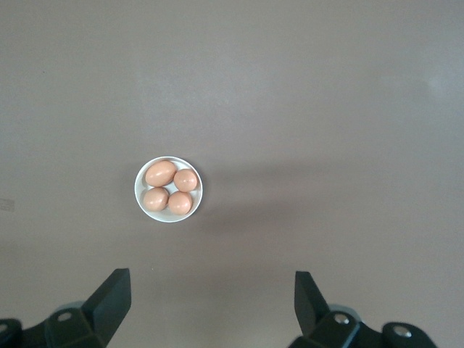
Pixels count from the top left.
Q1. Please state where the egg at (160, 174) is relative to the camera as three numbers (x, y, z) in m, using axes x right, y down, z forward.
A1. (-0.130, -0.001, 0.497)

